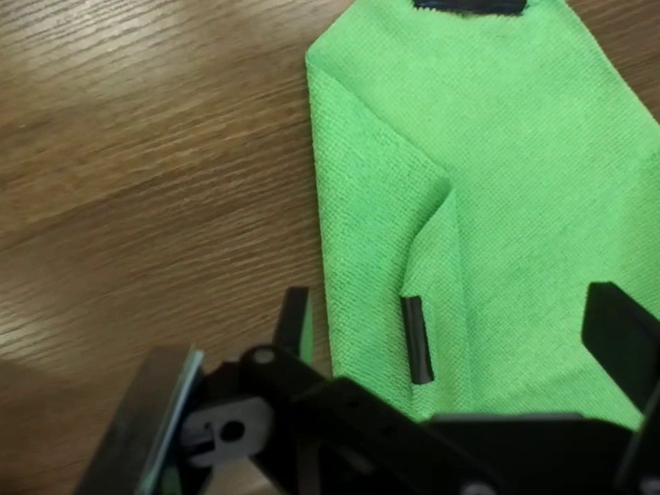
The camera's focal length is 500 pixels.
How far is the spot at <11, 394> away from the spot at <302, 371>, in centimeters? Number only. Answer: 23.0
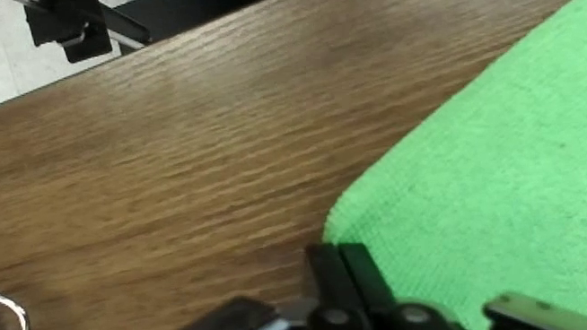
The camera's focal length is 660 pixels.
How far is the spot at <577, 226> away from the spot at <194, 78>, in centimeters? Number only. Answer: 13.6
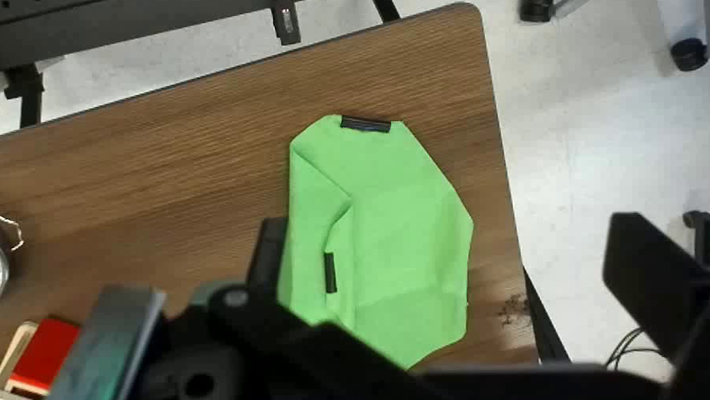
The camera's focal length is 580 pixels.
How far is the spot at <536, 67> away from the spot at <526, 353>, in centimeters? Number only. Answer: 76.4
